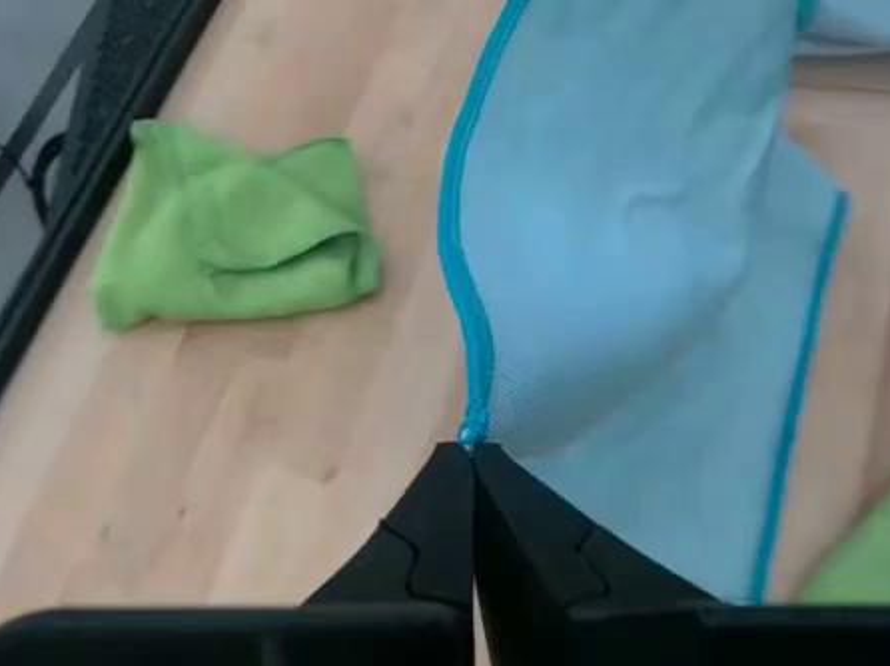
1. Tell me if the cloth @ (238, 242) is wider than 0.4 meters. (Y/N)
N.
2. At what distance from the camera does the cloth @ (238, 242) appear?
0.436 meters.
